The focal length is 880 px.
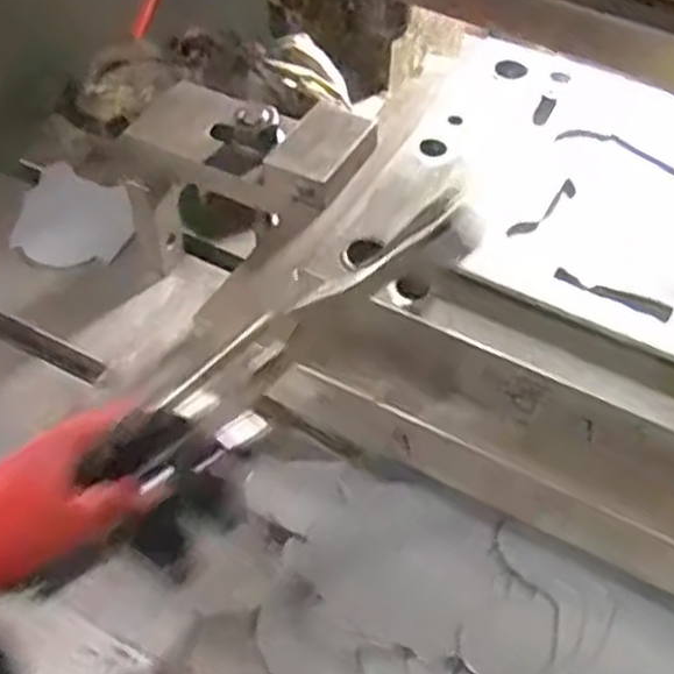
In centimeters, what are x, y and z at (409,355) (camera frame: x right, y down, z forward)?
(4.2, 1.1, 51.2)

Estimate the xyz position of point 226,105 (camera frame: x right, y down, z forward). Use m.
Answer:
(-0.086, -0.181, 0.699)

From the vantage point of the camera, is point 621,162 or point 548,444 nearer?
point 548,444

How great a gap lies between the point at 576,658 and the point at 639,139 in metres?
0.339

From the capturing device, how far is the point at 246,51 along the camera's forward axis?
35.30 inches

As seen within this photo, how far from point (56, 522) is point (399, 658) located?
25.4 centimetres

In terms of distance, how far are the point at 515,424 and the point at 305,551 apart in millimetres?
154

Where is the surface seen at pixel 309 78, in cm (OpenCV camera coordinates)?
(-2.5, -23.3, 80.9)

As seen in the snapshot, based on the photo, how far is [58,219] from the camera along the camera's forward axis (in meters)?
0.821

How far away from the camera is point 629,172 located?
581mm

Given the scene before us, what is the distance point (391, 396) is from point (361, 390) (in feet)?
0.060

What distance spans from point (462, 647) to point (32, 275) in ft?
1.665

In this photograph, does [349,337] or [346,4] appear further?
[346,4]

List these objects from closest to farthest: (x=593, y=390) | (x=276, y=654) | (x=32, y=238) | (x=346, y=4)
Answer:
(x=593, y=390)
(x=276, y=654)
(x=32, y=238)
(x=346, y=4)

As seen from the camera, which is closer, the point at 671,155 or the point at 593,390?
the point at 593,390

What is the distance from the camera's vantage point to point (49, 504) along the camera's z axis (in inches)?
14.13

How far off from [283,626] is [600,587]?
195 mm

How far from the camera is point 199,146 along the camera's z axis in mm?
672

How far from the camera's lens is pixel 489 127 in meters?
0.608

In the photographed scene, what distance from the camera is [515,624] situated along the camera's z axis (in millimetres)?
514

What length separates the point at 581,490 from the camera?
1.648 ft

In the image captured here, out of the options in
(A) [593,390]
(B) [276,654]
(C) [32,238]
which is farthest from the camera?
(C) [32,238]

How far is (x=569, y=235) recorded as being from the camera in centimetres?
54.1
